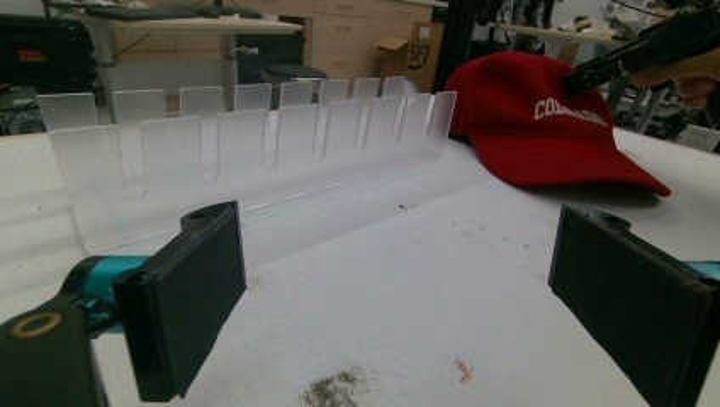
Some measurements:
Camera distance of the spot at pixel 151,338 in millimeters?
around 60 mm

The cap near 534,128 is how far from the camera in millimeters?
around 371 mm

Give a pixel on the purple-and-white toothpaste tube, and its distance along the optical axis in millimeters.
no purple-and-white toothpaste tube in view

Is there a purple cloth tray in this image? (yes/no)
no

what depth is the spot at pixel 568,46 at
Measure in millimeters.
around 2311 mm

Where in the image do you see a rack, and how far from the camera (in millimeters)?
257,143, 229 mm

